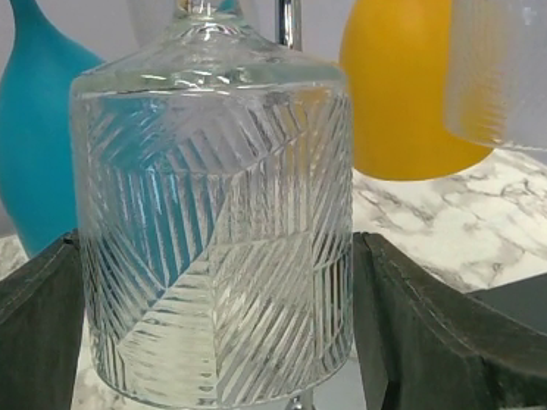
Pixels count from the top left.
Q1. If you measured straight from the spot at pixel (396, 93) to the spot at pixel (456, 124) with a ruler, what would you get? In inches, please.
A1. ~2.1 in

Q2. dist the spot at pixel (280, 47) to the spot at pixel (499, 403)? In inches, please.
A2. I'd say 3.2 in.

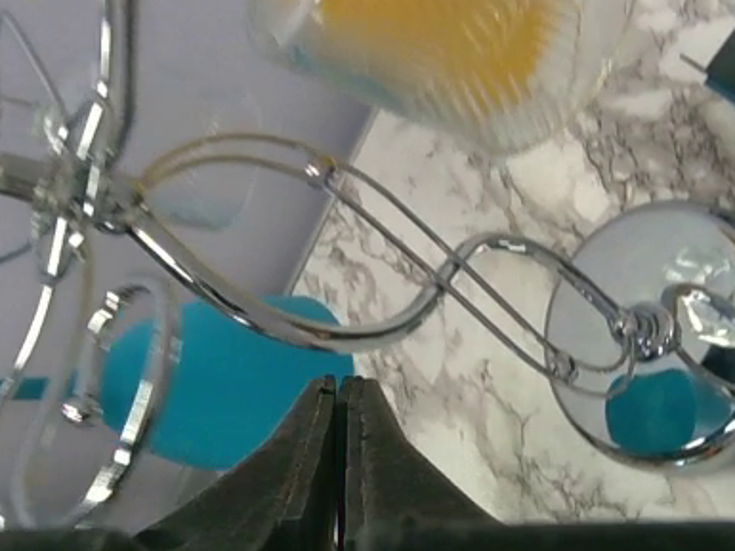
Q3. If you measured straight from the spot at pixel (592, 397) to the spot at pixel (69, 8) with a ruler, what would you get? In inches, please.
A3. ~18.2 in

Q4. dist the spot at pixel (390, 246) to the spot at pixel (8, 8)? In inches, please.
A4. I'd say 13.1 in.

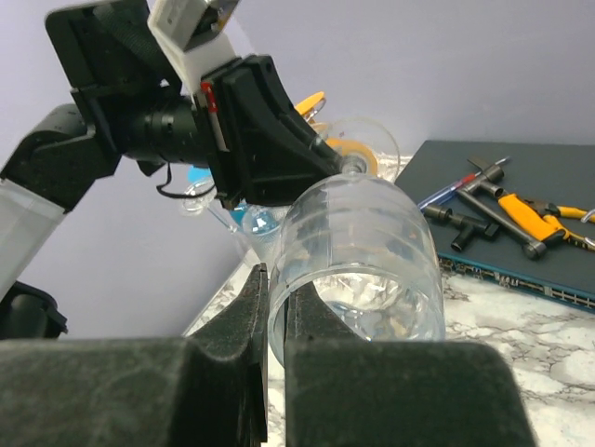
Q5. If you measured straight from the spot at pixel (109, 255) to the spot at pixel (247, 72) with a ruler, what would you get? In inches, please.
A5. ~26.4 in

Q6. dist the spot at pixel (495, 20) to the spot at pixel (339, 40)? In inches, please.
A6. I'd say 12.5 in.

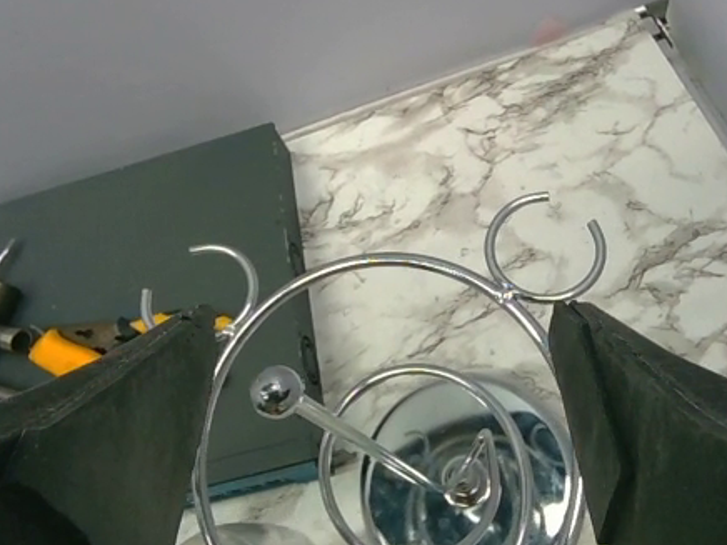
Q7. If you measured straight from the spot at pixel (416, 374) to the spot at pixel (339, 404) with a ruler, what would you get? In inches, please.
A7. ~2.6 in

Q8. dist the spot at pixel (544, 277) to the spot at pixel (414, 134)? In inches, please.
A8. I'd say 7.0 in.

